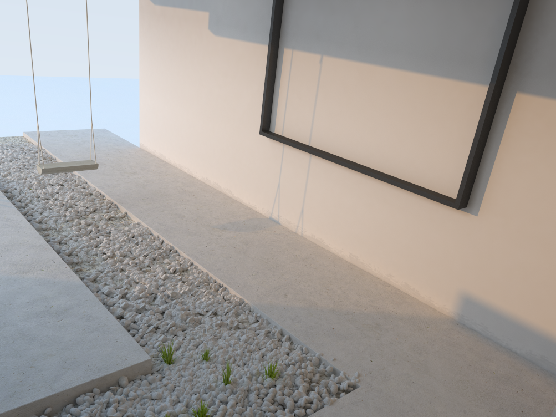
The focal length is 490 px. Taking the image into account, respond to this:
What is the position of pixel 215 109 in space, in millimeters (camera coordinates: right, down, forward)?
(-622, -976, 4972)

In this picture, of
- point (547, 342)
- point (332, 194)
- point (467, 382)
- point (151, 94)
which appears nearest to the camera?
point (467, 382)

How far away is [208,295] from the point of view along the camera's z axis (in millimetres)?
3197

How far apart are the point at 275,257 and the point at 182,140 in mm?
2310

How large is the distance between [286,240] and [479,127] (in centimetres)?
183

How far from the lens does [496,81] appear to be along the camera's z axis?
276 cm

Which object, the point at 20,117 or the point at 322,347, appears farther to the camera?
the point at 20,117

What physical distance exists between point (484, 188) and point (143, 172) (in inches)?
143

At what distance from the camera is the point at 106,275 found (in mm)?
3321

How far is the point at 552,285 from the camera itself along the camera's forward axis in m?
2.75

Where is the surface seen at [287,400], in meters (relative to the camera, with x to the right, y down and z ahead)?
(0.05, 0.93, 2.31)

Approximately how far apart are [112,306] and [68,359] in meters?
0.56

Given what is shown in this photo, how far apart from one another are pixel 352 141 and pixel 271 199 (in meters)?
1.10

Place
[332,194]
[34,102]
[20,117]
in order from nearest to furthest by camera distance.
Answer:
[332,194] → [20,117] → [34,102]

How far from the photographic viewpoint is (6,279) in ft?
9.67

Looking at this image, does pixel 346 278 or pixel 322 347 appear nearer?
pixel 322 347

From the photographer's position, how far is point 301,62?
397 centimetres

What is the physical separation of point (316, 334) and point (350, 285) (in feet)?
2.40

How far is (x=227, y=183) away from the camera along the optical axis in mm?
5003

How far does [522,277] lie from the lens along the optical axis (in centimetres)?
287

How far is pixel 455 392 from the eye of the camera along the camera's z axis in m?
2.53

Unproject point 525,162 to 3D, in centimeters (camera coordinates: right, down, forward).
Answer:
(139, -26, 279)

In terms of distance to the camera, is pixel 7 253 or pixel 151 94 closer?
pixel 7 253
